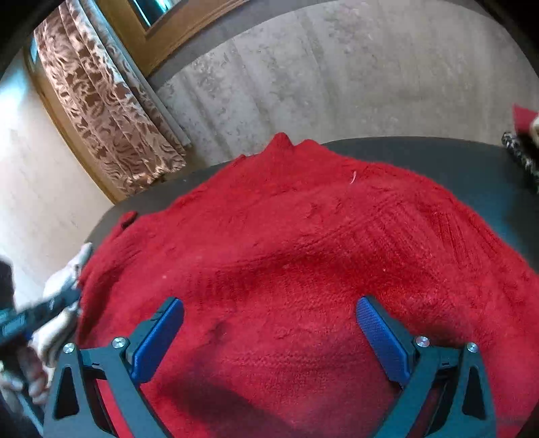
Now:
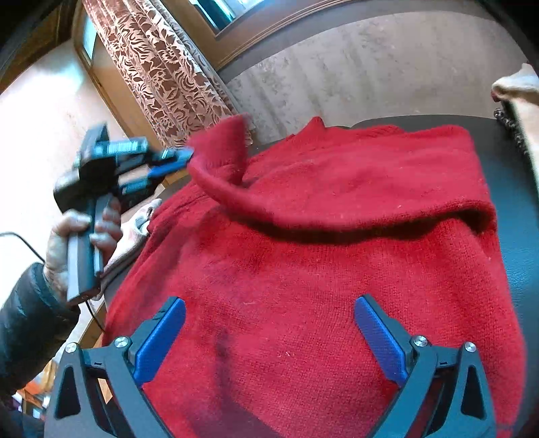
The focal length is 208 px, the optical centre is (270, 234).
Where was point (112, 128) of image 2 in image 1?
[55, 143]
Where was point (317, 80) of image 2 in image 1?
[265, 80]
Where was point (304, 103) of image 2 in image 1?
[250, 111]
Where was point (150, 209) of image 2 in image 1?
[77, 266]
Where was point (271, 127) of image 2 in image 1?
[209, 140]
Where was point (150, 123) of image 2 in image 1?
[82, 141]
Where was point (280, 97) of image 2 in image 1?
[219, 103]
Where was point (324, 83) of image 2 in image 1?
[275, 84]
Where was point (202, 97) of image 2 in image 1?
[125, 113]
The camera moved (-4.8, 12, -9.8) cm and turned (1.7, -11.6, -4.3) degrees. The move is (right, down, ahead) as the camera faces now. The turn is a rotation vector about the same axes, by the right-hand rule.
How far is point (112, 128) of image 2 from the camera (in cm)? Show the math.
Match in image 1: (55, 143)
Lens distortion: too large to triangulate
Estimated depth ≈ 121.9 cm
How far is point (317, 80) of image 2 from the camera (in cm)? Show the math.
Match in image 1: (265, 80)
Lens distortion: too large to triangulate
Estimated depth ≈ 48.0 cm
